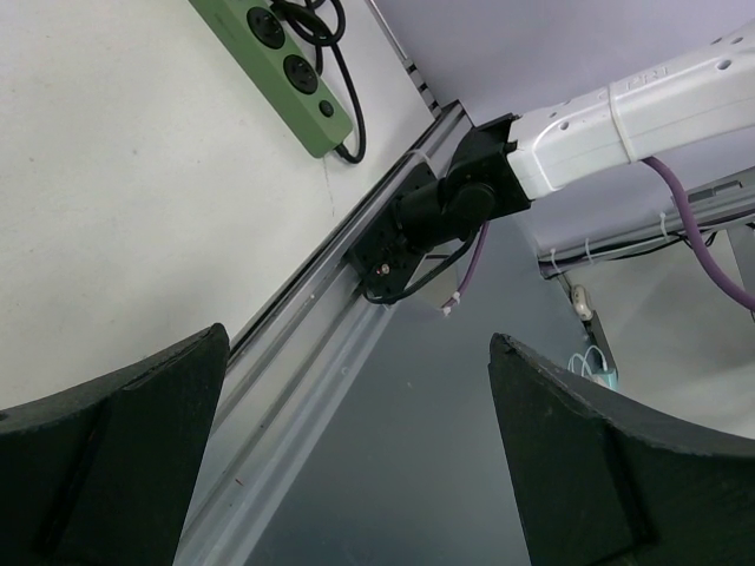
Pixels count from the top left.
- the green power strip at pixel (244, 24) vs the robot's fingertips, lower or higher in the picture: higher
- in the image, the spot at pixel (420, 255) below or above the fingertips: above
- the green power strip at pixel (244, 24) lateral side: left
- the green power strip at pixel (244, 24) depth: 0.37 meters
